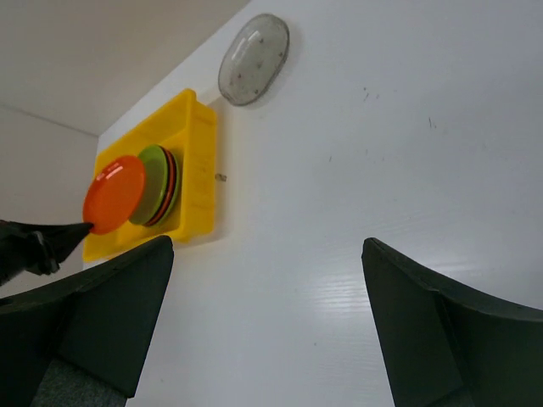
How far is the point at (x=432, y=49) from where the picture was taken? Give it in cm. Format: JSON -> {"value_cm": 34.0}
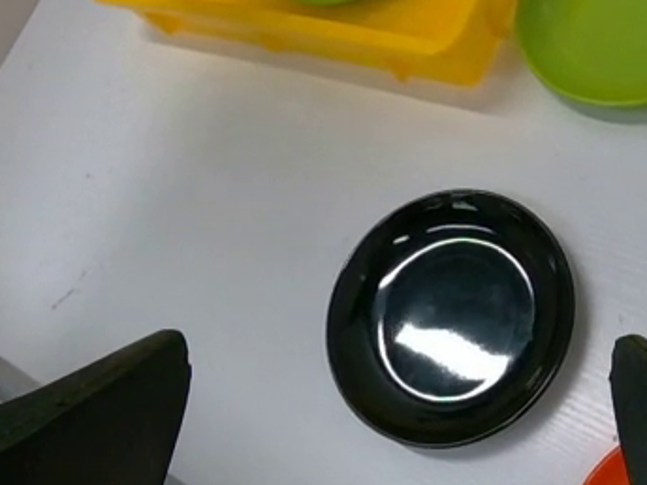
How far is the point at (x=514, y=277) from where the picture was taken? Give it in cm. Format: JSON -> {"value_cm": 40.4}
